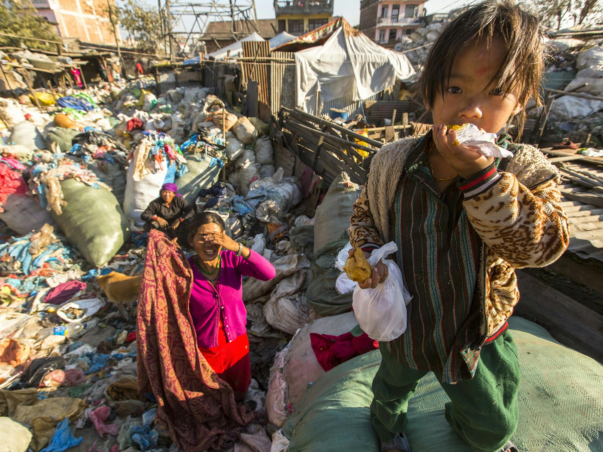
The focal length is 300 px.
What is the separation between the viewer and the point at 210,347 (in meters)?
2.02

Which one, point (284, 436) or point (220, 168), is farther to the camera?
point (220, 168)

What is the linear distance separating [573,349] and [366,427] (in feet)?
5.00

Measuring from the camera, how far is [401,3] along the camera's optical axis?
28897mm

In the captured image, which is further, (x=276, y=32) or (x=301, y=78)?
(x=276, y=32)

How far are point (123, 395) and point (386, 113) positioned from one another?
10419 millimetres

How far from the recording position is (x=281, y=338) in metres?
2.76

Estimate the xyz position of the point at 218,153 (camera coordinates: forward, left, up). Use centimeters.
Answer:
(559, 159, 138)

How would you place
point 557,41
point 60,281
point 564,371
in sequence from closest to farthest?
point 564,371 → point 60,281 → point 557,41

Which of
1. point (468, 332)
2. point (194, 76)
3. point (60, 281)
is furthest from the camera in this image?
point (194, 76)

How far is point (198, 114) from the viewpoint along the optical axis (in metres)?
6.84

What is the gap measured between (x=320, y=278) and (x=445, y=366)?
66.1 inches

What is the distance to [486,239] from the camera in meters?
0.68

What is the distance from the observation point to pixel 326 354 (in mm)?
1909

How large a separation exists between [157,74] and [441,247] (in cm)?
1636

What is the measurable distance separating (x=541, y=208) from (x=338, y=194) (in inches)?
103

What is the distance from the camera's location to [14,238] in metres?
4.27

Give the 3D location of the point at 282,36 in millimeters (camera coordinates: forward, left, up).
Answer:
(16200, 1065, 10432)

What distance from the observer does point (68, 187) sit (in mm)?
4370

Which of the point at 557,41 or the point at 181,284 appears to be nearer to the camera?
the point at 181,284

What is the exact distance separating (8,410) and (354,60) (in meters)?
10.4

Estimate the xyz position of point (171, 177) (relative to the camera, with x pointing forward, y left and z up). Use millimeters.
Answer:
(4878, 2160, 804)

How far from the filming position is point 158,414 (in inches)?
77.6
